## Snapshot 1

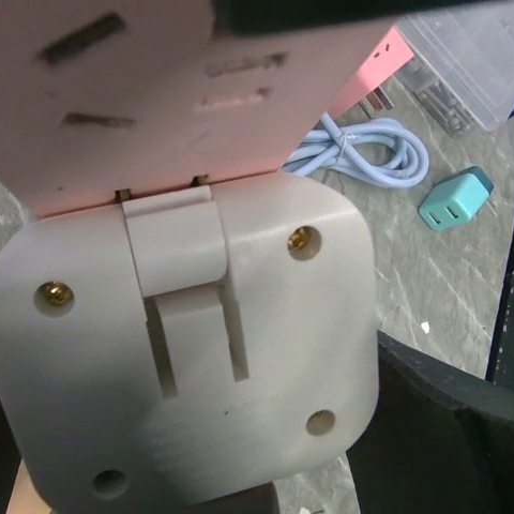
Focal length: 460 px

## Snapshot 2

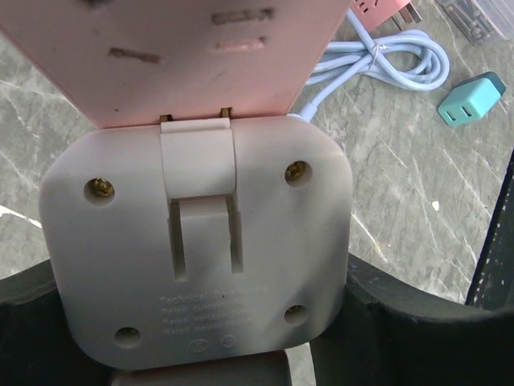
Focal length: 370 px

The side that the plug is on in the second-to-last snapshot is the right.
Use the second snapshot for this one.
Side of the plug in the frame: right.
